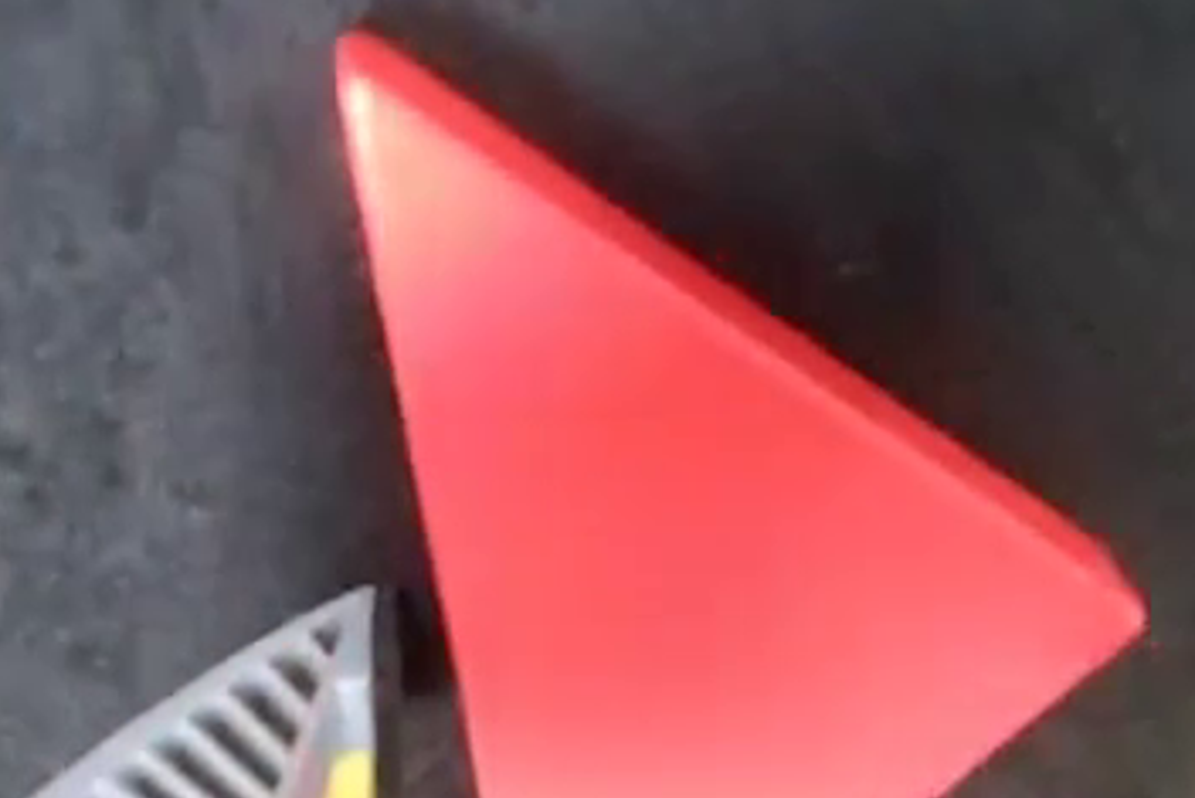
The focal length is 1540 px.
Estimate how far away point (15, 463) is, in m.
0.10
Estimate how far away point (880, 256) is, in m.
0.09
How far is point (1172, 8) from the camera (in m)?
0.08
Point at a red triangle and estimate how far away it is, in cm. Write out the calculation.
Location: (673, 528)
Edge pixels: (436, 570), (979, 460)
Apparent size = √((979 - 436)² + (570 - 460)²) = 554 px
True size ≈ 3.6 cm
Distance from the camera = focal length · true size / apparent size = 1540 · 3.6 / 554 = 10.0 cm
